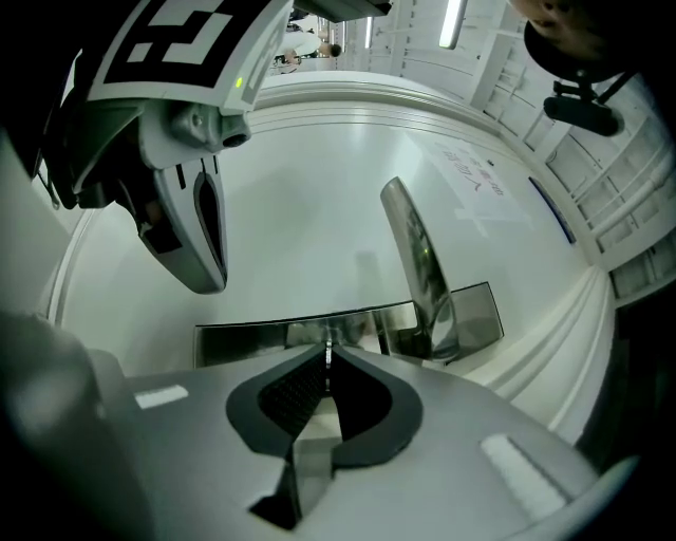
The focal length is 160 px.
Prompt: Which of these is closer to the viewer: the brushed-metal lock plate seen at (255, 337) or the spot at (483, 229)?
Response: brushed-metal lock plate seen at (255, 337)

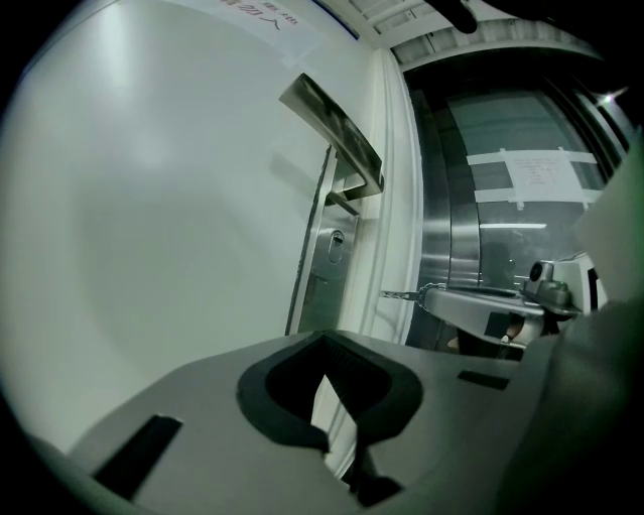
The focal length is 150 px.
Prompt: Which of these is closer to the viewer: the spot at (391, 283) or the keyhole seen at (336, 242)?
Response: keyhole seen at (336, 242)

